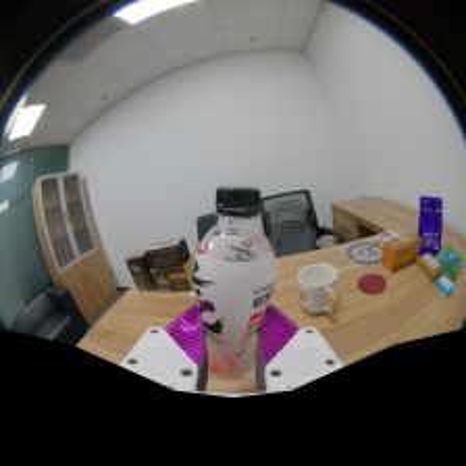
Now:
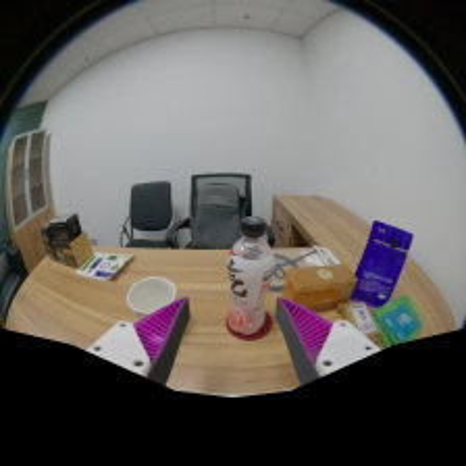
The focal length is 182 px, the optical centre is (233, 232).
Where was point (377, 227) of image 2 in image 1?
[423, 200]
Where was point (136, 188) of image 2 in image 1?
[201, 219]
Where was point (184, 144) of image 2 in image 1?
[238, 173]
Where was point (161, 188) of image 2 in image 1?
hidden
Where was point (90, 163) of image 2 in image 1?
[143, 202]
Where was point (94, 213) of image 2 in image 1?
hidden
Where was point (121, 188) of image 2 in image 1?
[183, 222]
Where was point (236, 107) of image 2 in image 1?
[276, 130]
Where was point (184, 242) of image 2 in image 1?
hidden
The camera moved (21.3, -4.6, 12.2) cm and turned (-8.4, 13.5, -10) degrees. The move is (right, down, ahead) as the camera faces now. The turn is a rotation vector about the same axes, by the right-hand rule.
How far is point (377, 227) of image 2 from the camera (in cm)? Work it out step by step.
Match in image 1: (423, 200)
Lens distortion: too large to triangulate
Depth ~ 29.9 cm
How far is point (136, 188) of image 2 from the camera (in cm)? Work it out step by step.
Match in image 1: (201, 219)
Lens distortion: too large to triangulate
Depth ~ 129.0 cm
